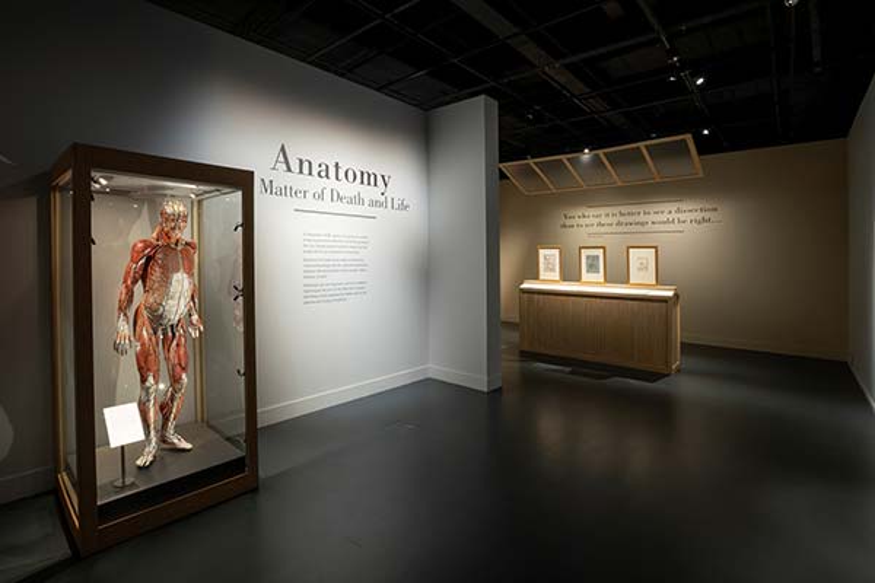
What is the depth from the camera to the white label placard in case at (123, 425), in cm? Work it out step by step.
Edge pixels: (119, 404), (127, 445)
Real size across the line of sight ≈ 23.6 cm
Size in the image = √((127 - 119)² + (445 - 404)²) = 42 px
Focal length ≈ 460 px
Distance = focal length × real size / size in the image = 460 × 23.6 / 42 = 258.5 cm
